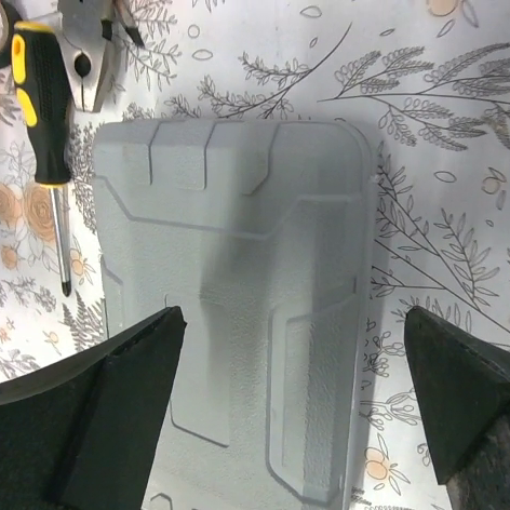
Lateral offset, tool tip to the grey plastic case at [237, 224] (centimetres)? left by 2.0 centimetres
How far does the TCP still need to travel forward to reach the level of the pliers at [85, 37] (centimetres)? 12.6 centimetres
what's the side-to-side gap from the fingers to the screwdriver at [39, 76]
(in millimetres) left by 130 millimetres
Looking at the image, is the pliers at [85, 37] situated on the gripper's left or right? left
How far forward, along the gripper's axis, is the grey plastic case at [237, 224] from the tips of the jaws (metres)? 0.025 metres
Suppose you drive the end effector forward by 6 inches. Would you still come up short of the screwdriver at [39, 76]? no
